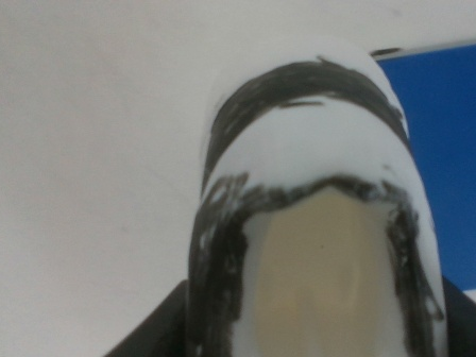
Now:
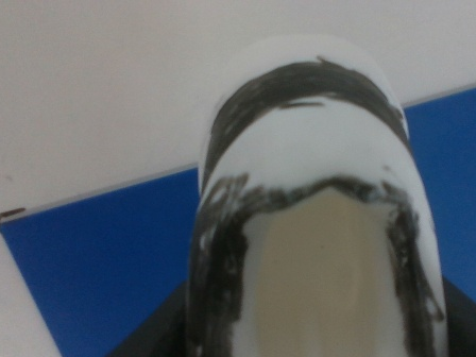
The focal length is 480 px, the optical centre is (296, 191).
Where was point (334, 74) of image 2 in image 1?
moved
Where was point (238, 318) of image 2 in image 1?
moved
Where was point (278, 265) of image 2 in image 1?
moved
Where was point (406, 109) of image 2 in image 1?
out of view
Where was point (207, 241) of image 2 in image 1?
on the gripper
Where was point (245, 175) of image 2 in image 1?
moved
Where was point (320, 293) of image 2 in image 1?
moved
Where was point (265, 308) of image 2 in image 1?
moved
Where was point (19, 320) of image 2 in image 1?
hidden
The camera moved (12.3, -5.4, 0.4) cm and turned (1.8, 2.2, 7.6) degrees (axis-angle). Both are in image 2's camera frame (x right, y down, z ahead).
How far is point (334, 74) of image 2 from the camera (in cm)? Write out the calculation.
Match in image 1: it moved, so can't triangulate
Depth by eye ≈ 17.9 cm
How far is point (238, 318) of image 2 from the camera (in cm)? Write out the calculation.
Match in image 1: it moved, so can't triangulate
Depth by eye ≈ 8.6 cm
